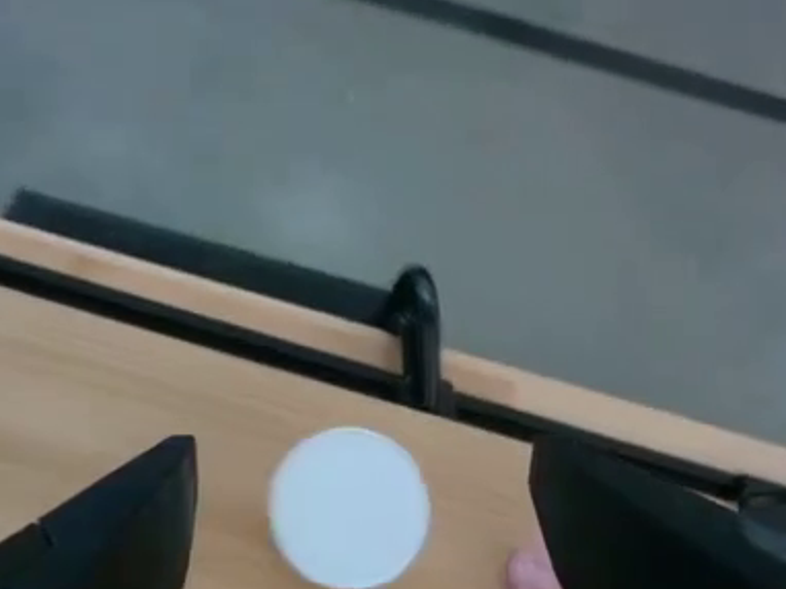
Moving left or right — which one takes the gripper away from the black corner post at (x=414, y=318)?
Answer: left
Which vertical direction in the image should the gripper move in to avoid contact with the white-capped bottle at (x=352, y=507)?
Answer: up
Up or down in the image: which way must the black corner post at (x=414, y=318) move to reach the white-capped bottle at (x=352, y=507)?
Answer: down
i need to know: does the white-capped bottle at (x=352, y=507) go farther from the camera or closer to the camera when it's moved to the black corner post at (x=414, y=318)?
Answer: farther
